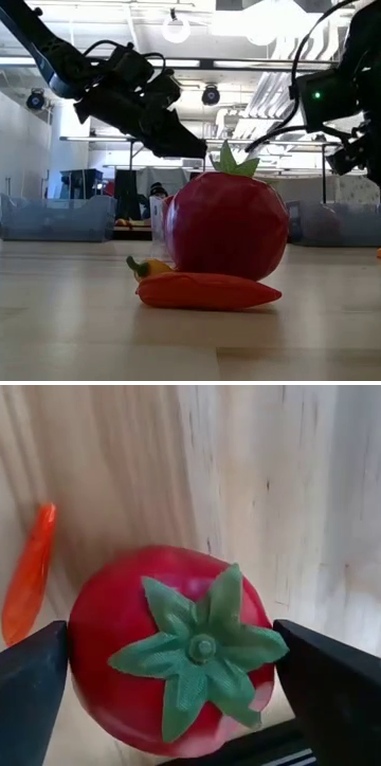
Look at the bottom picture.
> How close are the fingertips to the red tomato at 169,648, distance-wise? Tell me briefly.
The separation between the fingertips and the red tomato at 169,648 measures 2.6 centimeters.
